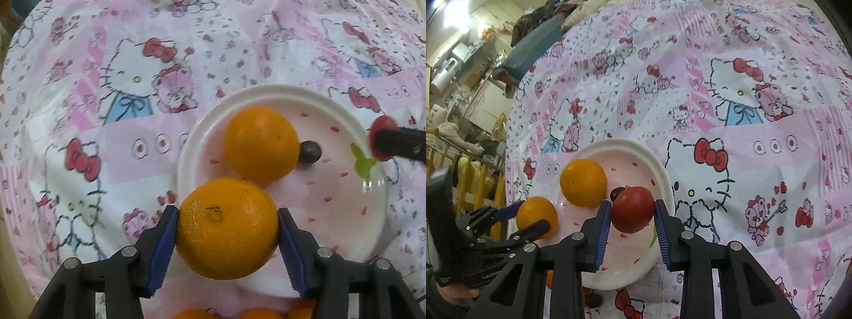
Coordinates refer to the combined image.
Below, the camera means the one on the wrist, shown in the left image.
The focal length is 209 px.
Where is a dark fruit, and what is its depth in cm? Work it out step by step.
Pixel: (310, 151)
Opposite edges: (309, 164), (312, 140)
Size in the image = √((312 − 309)² + (164 − 140)²) = 24 px
True size ≈ 2.3 cm
Depth = focal length × true size ÷ size in the image = 209 × 2.3 ÷ 24 = 20.0 cm
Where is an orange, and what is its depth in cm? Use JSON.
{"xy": [228, 229], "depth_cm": 9.4}
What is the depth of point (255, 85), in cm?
20.1
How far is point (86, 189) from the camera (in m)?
0.154
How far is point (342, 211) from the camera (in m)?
0.176
